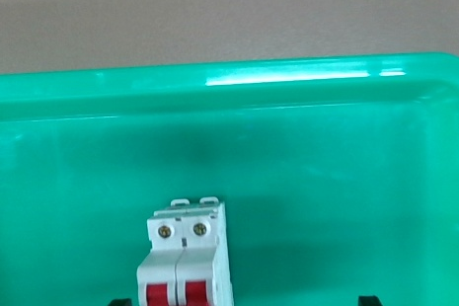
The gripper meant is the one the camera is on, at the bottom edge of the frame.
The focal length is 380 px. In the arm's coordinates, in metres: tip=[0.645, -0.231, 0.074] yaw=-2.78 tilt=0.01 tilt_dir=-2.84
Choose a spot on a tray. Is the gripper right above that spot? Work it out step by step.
Tray: pixel (350, 166)
Where the gripper would land: (250, 246)
Offset right in the image ≈ 0.062 m
Offset up in the image ≈ 0.050 m
Image right, in the arm's axes = (cos(yaw), sin(yaw)) = (cos(-2.78), sin(-2.78)) = (-0.935, -0.354)
Image up, in the arm's axes = (-sin(yaw), cos(yaw)) = (0.354, -0.935)
Move = offset right × image right + offset up × image up = 0.062 × (-0.935, -0.354) + 0.050 × (0.354, -0.935) = (-0.040, -0.069) m
New position = tip + move = (0.645, -0.231) + (-0.040, -0.069) = (0.605, -0.300) m
Distance to move = √((-0.040)² + (-0.069)²) = 0.080 m
Lined up (within 0.02 m)? 0.080 ≥ 0.02, so no
